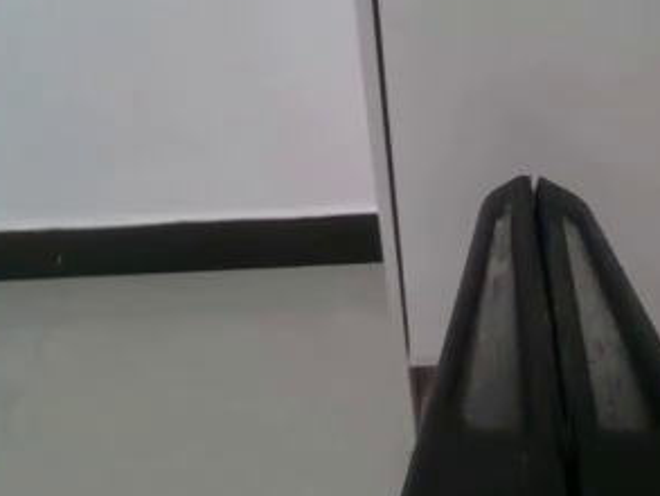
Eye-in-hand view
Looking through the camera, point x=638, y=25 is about 0.36 metres away.
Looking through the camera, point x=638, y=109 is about 0.39 metres away.
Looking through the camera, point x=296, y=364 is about 0.74 metres away.
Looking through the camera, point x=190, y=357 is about 0.77 metres away.
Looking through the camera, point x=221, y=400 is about 0.73 metres away.
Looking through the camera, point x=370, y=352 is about 0.73 metres away.
